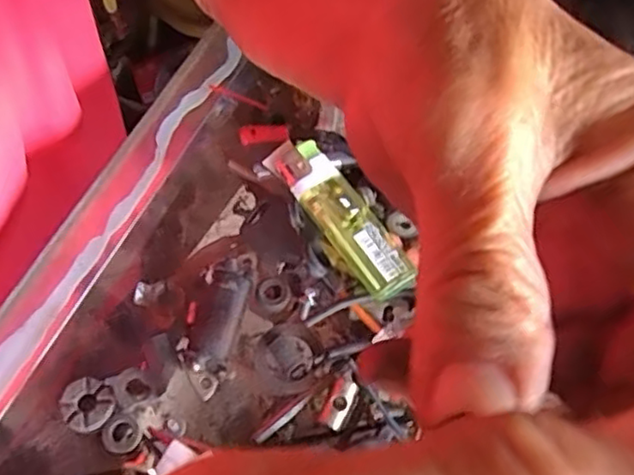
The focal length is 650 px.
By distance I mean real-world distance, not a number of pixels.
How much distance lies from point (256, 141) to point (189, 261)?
0.238 feet

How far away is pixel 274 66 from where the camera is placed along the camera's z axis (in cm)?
27.1

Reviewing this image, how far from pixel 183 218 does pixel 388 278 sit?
10.9cm

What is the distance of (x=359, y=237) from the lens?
29.1cm

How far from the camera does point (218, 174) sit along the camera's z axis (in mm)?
335

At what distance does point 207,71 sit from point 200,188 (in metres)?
0.081

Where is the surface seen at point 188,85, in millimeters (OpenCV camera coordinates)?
(-73, -86, 367)

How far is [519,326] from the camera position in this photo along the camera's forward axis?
0.350ft

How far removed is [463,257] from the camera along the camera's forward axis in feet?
0.360

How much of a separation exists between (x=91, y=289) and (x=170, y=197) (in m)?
0.061

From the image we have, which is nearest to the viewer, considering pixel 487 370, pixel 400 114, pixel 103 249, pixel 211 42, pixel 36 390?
pixel 487 370

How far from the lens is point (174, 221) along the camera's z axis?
32.3 centimetres

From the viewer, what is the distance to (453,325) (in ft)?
0.355

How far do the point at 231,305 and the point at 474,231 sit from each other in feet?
0.629

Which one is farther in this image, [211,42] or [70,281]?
[211,42]

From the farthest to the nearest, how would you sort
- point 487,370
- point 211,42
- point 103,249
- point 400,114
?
point 211,42 → point 103,249 → point 400,114 → point 487,370

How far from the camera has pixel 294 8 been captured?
249 millimetres

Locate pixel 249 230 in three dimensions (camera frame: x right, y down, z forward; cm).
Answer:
(-3.3, -0.4, 31.6)

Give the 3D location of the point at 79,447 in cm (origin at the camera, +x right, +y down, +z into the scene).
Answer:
(-10.0, 8.8, 27.1)

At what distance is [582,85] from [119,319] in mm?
232

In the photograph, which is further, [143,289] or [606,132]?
[143,289]

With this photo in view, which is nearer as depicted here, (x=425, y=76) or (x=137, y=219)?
(x=425, y=76)

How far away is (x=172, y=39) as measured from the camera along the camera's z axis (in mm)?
1136
